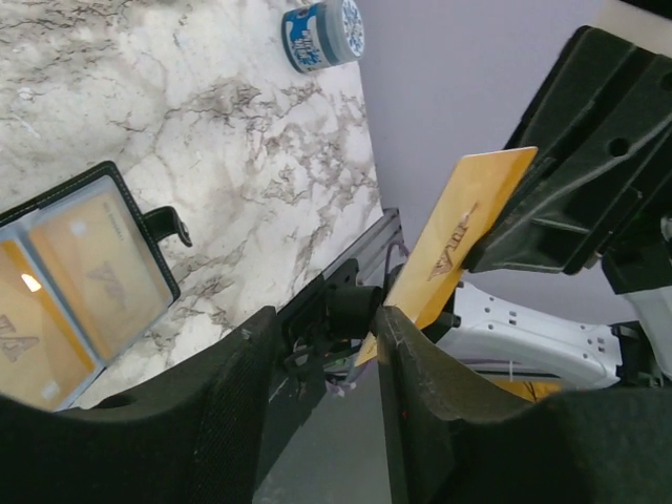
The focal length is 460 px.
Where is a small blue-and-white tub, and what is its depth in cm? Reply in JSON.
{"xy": [322, 32], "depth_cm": 46.4}
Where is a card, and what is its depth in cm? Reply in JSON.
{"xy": [456, 236], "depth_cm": 15.6}
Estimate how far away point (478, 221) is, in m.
0.160
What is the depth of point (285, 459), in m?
0.447
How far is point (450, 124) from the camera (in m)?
0.701
